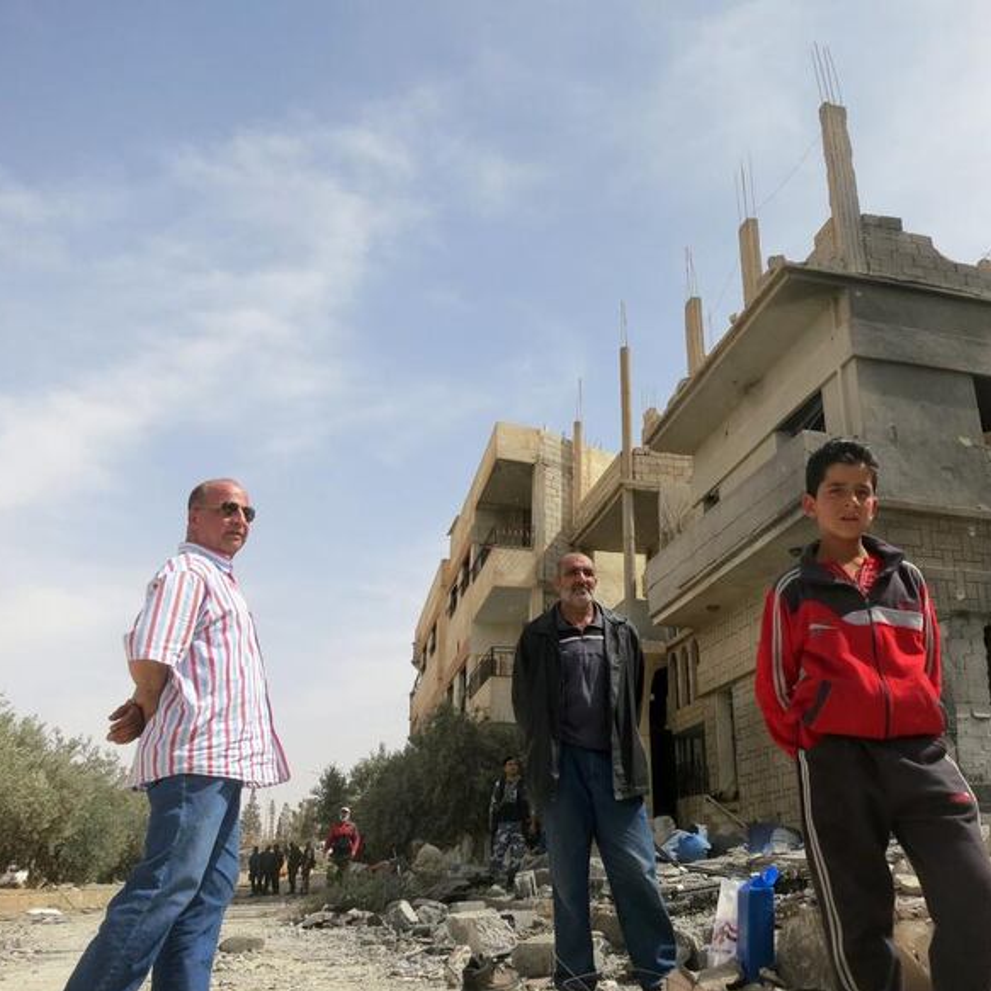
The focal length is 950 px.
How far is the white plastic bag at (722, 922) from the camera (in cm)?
429.7
